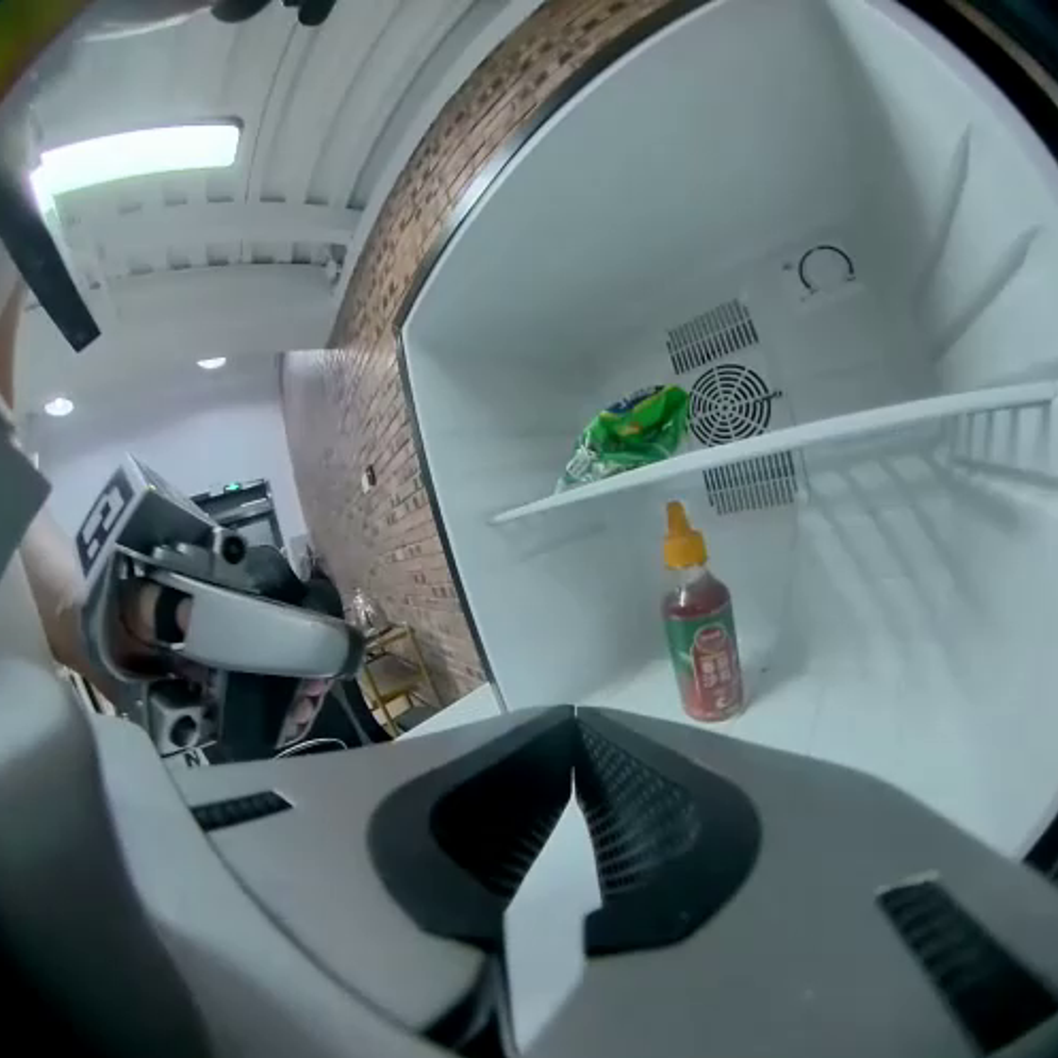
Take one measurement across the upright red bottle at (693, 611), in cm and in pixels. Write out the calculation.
Physical size ≈ 5.4 cm
Opposite edges: (662, 617), (731, 606)
Apparent size = √((731 − 662)² + (617 − 606)²) = 70 px
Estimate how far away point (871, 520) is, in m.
0.216
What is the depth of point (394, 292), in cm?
88.2
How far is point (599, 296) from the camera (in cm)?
25.7
